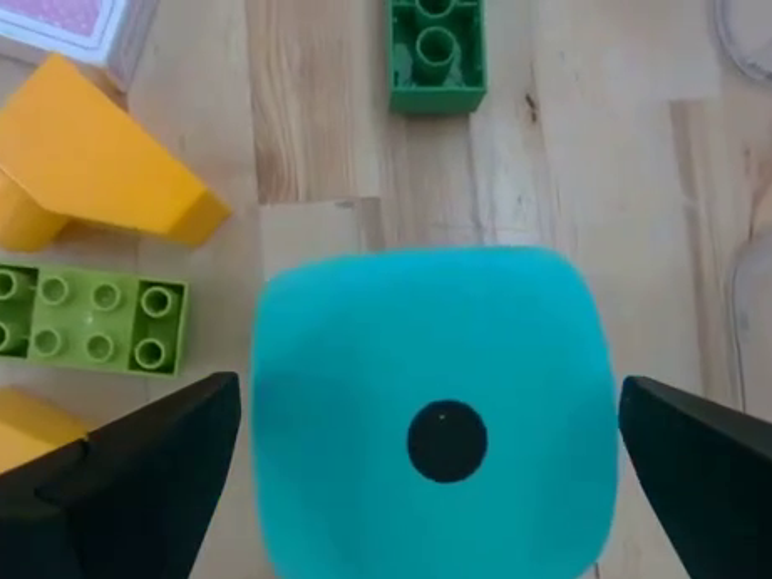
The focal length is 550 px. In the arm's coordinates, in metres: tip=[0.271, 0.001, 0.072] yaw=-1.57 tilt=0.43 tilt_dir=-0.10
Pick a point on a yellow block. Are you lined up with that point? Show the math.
Yellow block: pixel (67, 144)
Spot straight below the gripper: (435, 395)
Gap right in the picture ≈ -0.103 m
Gap up in the picture ≈ 0.070 m
Picture right, in the arm's axes = (cos(yaw), sin(yaw)) = (cos(-1.57), sin(-1.57)) = (0.001, -1.000)
Picture up, in the arm's axes = (-sin(yaw), cos(yaw)) = (1.000, 0.001)
Move = gap right · picture right + gap up · picture up = -0.103 · (0.001, -1.000) + 0.070 · (1.000, 0.001) = (0.070, 0.103) m
New position = tip + move = (0.271, 0.001) + (0.070, 0.103) = (0.341, 0.104) m
Distance to move = √(0.070² + 0.103²) = 0.125 m
Lined up (within 0.02 m)? 0.125 ≥ 0.02, so no
